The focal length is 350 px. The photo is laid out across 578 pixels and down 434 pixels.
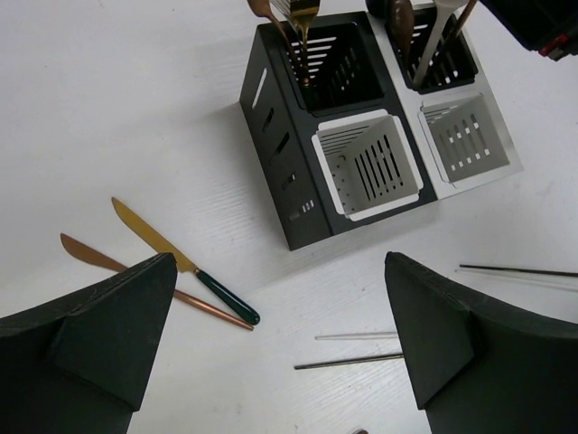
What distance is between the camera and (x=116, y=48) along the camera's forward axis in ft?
1.270

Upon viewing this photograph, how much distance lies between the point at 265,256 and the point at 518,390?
334 millimetres

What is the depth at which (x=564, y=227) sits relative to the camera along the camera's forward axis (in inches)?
20.09

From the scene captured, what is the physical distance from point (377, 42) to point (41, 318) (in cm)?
33.3

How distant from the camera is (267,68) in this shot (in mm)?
298

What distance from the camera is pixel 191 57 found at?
408mm

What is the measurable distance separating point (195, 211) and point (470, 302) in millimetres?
328

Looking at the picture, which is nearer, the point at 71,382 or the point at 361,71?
the point at 71,382

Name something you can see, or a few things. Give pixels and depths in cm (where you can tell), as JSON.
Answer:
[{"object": "gold knife", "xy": [181, 262]}, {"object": "copper utensil", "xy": [206, 307], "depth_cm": 36.1}]

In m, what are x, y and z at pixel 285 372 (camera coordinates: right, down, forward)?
(-0.006, 0.160, 0.374)

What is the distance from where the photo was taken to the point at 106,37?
0.386m

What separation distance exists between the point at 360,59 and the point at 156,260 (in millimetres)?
277

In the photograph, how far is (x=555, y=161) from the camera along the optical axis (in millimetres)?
530

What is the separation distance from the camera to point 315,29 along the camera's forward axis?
0.306 meters

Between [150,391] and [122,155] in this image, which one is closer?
[150,391]

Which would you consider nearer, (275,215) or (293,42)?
(293,42)

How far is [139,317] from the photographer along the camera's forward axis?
0.116 m

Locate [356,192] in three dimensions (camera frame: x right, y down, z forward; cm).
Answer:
(7.5, -3.5, 41.2)
